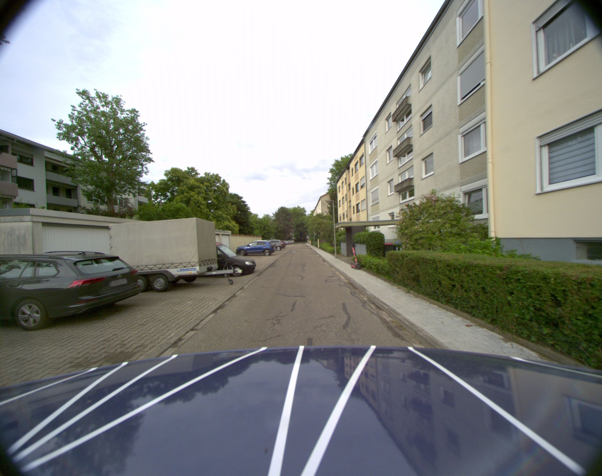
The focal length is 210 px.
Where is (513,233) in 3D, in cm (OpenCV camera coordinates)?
(564, -18, 564)

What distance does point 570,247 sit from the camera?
4485 millimetres

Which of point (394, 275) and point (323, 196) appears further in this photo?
point (323, 196)

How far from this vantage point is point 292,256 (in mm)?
20996

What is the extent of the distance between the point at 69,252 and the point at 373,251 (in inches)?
492

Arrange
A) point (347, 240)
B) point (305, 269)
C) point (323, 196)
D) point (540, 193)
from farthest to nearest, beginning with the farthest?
point (323, 196) > point (347, 240) > point (305, 269) > point (540, 193)

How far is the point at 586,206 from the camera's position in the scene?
13.8ft

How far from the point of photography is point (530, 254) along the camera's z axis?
17.3 ft

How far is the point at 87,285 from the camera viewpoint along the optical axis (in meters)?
4.31

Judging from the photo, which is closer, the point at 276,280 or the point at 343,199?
the point at 276,280

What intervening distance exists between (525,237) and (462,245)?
5.09ft

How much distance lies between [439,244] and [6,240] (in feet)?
44.4

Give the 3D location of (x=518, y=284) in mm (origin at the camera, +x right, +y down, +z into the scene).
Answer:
(2626, 535, 2570)

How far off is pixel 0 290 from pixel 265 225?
71.5 m

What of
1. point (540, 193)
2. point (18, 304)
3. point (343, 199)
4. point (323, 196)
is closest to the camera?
point (18, 304)

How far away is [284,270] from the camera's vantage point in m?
12.1

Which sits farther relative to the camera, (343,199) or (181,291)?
(343,199)

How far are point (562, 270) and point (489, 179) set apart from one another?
289cm

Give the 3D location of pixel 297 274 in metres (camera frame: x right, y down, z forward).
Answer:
(-0.20, 1.64, 10.10)

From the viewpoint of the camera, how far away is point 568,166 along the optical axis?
4.59 m

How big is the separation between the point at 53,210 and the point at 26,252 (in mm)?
30903

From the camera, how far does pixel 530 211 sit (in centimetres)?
522

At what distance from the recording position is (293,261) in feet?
53.5
